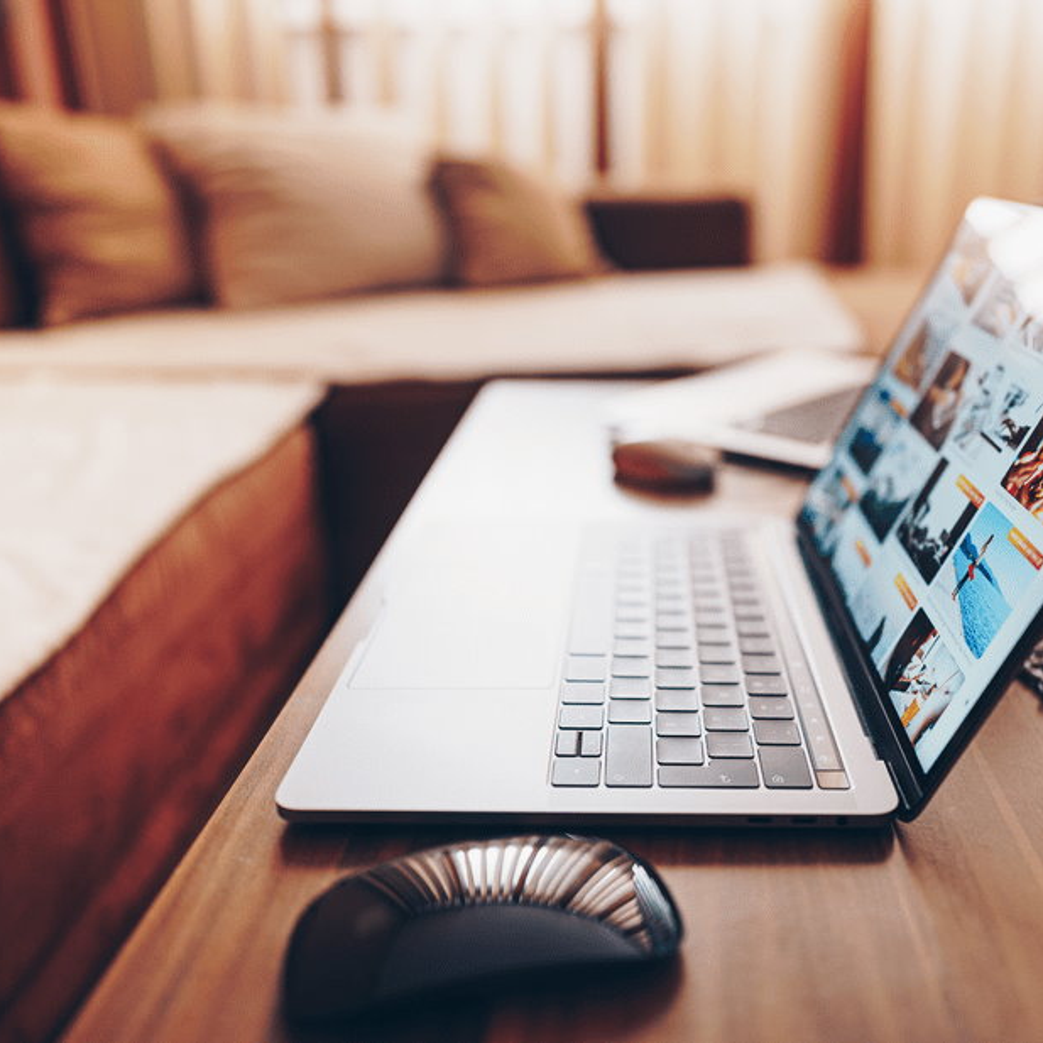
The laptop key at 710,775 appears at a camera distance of 42.9 centimetres.
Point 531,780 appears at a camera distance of 42.8 centimetres.
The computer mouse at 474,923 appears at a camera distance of 35.3 centimetres.
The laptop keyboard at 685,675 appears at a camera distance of 49.4 centimetres.
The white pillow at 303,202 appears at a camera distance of 168.1 centimetres.
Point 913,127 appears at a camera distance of 243.9 centimetres.
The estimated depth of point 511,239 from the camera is 178.0 centimetres.
